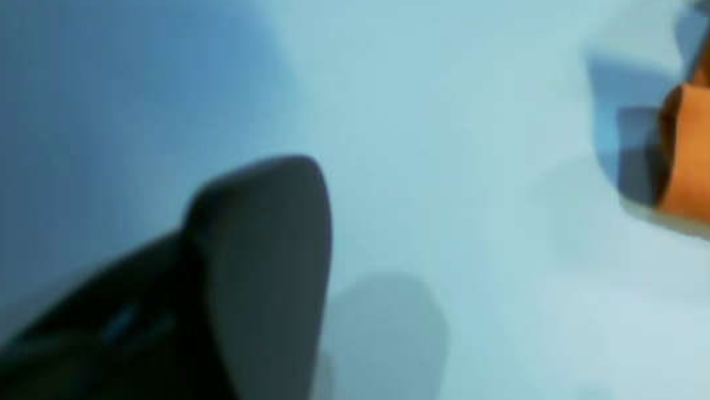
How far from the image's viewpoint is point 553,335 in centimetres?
16.4

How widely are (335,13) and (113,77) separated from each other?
50 mm

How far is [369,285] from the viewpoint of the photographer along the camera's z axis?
0.551 ft

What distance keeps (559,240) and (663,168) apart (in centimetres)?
3.4

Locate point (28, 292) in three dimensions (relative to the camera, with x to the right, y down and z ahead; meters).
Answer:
(-0.064, 0.019, 0.167)

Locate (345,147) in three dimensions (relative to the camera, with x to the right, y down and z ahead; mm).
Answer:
(-1, -12, 172)

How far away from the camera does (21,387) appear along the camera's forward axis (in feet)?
0.22

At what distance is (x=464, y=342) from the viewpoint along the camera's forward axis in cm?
16.5

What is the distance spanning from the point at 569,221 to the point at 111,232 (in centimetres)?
10.1

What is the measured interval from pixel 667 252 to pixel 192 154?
0.371 ft

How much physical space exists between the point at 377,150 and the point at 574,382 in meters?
0.07

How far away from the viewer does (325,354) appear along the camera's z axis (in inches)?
6.51

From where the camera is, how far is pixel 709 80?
6.93 inches

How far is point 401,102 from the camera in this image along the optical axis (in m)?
0.17

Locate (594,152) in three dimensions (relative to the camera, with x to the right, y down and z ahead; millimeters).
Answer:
(59, -12, 172)

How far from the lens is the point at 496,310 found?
0.545 ft

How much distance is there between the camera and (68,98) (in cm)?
17.5
